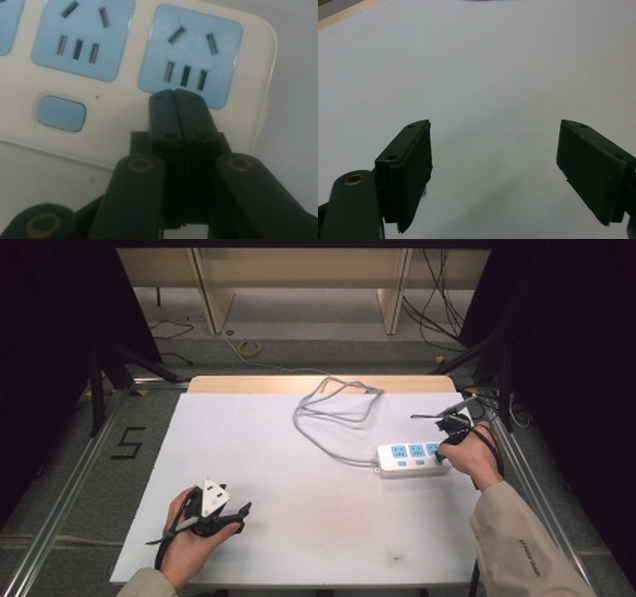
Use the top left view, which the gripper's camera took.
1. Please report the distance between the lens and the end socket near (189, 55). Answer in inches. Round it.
4 in
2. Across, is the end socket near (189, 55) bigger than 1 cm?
Yes
